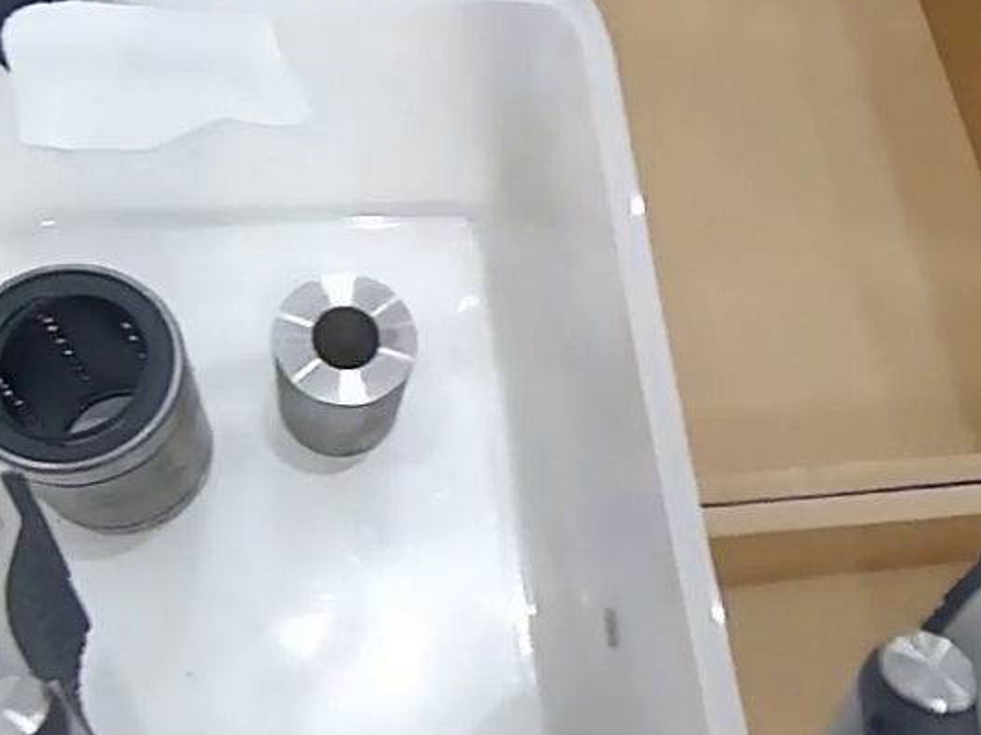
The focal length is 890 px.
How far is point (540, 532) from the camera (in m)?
0.28
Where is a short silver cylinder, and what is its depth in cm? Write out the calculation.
Pixel: (340, 335)
Edges: (274, 364), (414, 364)
Size in the image = 414 - 274 = 140 px
Real size ~ 3.7 cm
Distance from the camera = focal length * real size / size in the image = 890 * 3.7 / 140 = 23.5 cm
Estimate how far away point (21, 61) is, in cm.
21.9
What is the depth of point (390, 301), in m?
0.24
